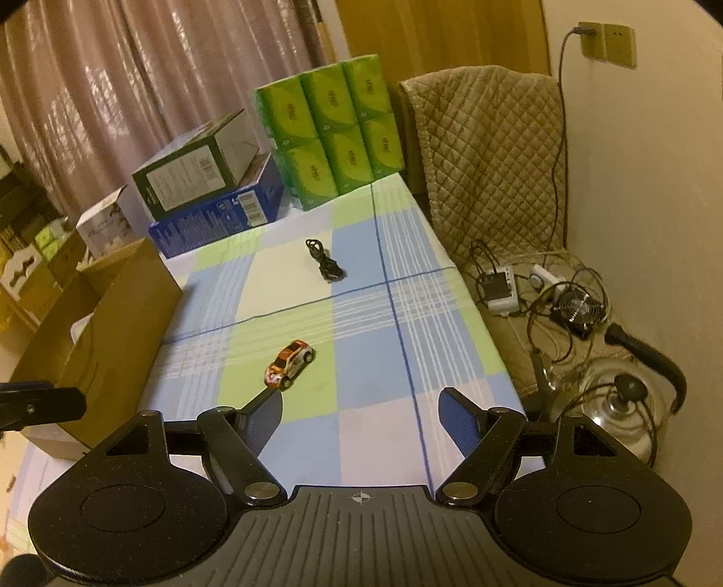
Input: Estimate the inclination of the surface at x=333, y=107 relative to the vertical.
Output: 0°
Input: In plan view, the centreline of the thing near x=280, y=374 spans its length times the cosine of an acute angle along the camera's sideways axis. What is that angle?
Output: 55°
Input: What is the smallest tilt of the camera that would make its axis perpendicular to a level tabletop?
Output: 50°
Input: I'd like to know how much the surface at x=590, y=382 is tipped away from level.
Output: 17°
